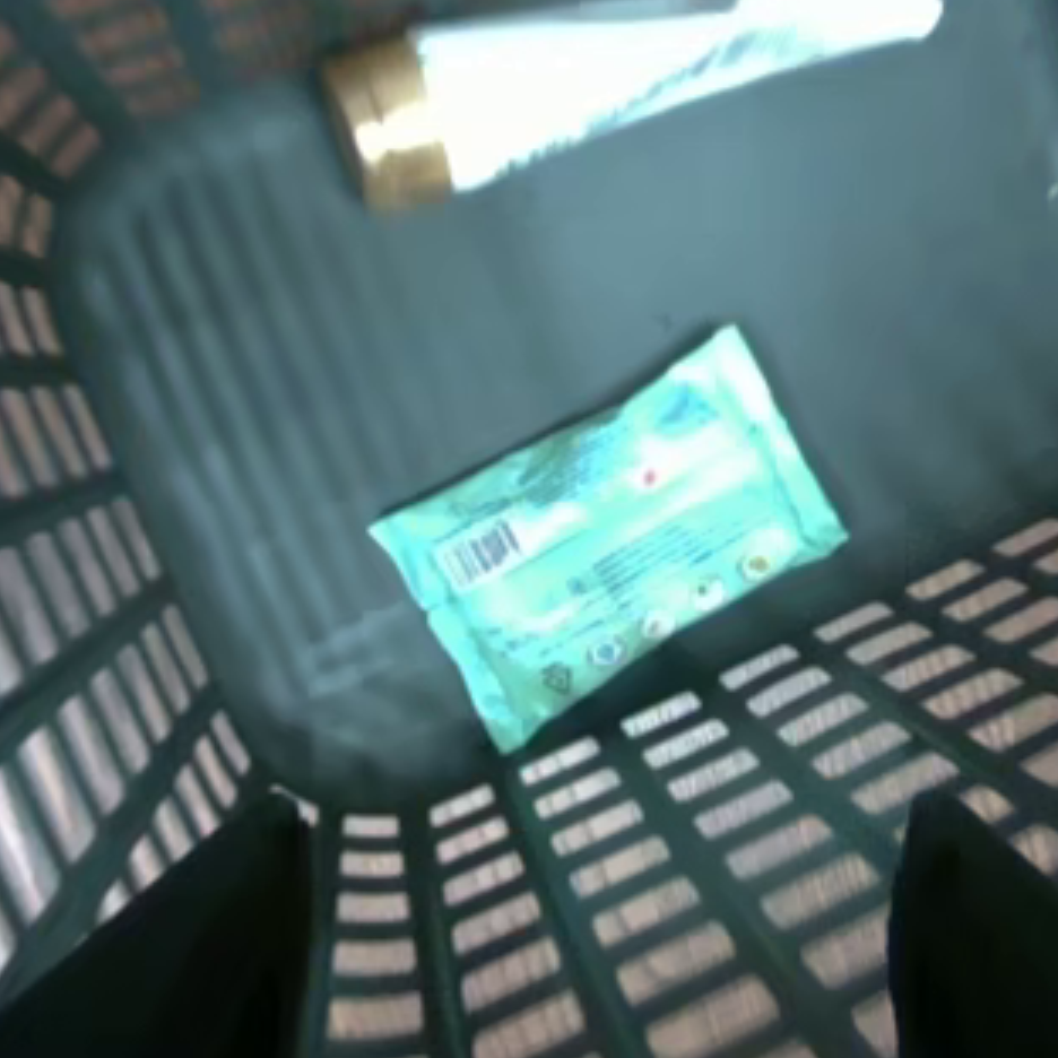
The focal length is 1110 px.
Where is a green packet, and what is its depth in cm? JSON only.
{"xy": [605, 534], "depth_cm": 36.3}
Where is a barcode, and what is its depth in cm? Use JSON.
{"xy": [486, 551], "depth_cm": 36.0}
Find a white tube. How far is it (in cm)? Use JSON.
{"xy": [479, 93], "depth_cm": 31.4}
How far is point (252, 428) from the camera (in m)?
0.352
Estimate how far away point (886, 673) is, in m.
0.337
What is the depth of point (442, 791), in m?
0.361
